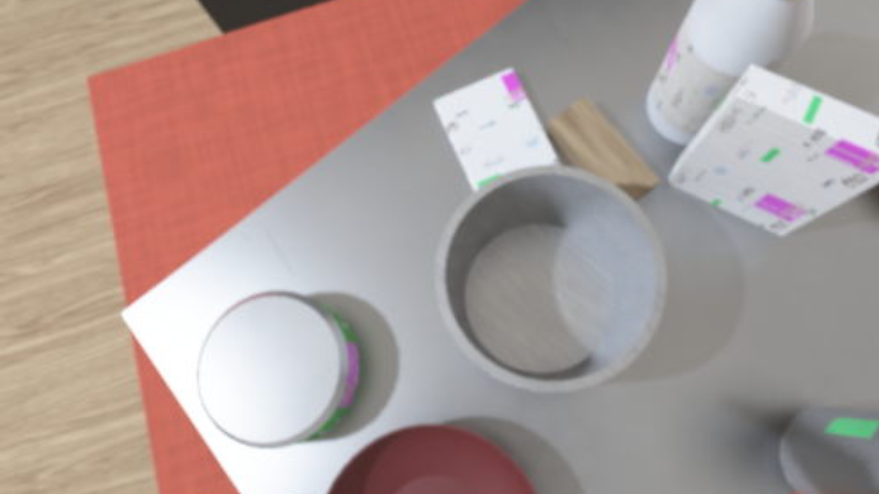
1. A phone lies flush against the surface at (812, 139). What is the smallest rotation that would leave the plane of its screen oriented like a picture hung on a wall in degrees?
1
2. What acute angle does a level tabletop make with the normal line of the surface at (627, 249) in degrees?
4
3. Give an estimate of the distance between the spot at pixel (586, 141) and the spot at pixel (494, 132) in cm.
5.6
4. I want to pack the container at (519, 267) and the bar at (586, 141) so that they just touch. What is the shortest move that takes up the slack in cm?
1.8
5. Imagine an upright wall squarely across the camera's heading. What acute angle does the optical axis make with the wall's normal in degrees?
76
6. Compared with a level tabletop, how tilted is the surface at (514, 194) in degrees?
88
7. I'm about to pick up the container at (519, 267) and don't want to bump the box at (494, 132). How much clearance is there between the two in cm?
1.0
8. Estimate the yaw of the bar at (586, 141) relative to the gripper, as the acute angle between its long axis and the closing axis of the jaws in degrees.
53
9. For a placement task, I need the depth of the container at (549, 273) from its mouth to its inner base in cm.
7.4
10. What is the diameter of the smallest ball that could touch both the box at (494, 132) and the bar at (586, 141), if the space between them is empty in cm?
0.3
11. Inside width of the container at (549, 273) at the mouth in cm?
10.0
